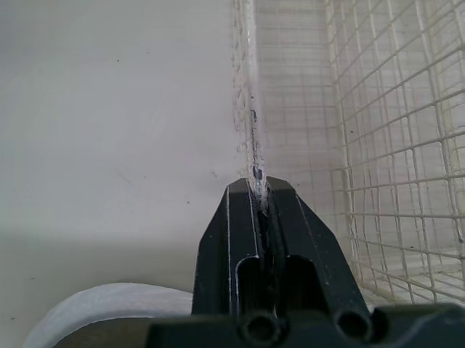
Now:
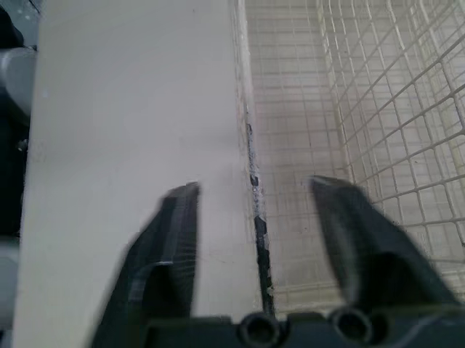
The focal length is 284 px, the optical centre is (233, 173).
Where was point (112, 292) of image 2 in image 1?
on the gripper
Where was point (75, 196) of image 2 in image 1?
out of view
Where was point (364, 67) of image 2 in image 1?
[324, 18]
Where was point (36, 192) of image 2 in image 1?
out of view
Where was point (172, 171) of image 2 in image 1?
[93, 83]
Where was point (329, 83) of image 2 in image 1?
[283, 27]
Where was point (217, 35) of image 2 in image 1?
out of view
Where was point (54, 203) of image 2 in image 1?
out of view
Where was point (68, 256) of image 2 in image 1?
out of view
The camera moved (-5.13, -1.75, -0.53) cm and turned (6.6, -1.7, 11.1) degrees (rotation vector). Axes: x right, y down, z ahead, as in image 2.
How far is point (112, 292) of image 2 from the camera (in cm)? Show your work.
Match in image 1: it moves with the camera, so can't triangulate
Depth ~ 6.1 cm
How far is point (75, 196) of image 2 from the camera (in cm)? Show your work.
Match in image 1: out of view, so can't triangulate
Depth ~ 19.0 cm
